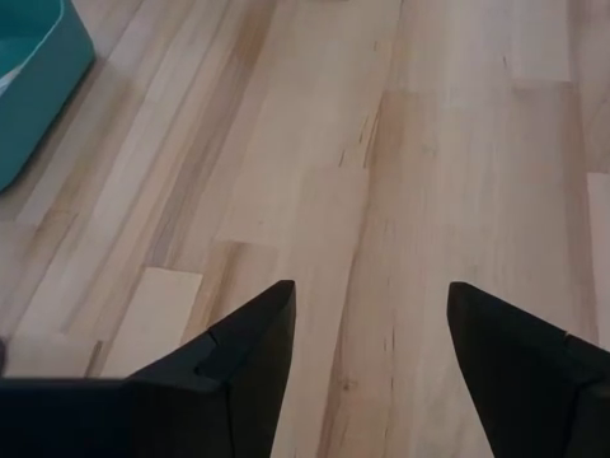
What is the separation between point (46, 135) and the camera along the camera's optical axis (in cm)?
35.5

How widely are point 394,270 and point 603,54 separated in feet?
0.77

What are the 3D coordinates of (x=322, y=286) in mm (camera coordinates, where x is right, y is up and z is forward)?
(11, -35, 248)

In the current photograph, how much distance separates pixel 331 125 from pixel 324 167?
37 millimetres

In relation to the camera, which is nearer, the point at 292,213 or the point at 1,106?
the point at 292,213

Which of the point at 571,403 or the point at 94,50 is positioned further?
the point at 94,50

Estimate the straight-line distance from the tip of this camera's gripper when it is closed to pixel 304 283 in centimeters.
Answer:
14.6

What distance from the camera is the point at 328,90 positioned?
321 mm

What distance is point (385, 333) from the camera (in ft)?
0.75

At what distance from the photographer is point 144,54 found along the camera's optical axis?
0.38 metres

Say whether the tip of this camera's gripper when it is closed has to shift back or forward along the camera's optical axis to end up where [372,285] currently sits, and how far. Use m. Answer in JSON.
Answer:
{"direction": "forward", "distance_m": 0.134}

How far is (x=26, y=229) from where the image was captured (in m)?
0.31

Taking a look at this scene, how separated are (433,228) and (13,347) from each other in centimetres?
27.3

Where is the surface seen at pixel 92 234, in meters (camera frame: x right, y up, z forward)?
(-0.148, -0.004, 0.299)

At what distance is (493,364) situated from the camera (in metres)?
0.08

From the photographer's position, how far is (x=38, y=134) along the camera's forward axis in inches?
13.39

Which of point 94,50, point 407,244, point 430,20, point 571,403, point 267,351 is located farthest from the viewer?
point 94,50

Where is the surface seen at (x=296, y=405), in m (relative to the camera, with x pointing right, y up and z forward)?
(-0.004, -0.095, 0.221)

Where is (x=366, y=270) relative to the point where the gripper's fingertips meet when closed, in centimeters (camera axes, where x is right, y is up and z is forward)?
(1.8, -0.5, 13.9)

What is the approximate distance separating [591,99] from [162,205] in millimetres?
312

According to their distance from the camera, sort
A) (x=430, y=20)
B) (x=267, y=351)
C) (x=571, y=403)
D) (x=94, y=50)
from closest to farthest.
(x=571, y=403) < (x=267, y=351) < (x=430, y=20) < (x=94, y=50)

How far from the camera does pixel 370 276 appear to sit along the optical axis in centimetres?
24.5

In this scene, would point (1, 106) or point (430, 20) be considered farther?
point (430, 20)

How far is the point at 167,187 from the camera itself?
1.005ft

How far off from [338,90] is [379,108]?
37mm

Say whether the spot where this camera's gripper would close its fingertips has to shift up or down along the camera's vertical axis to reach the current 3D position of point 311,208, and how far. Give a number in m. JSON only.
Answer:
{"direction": "up", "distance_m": 0.034}

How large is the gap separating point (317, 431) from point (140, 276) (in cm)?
15.0
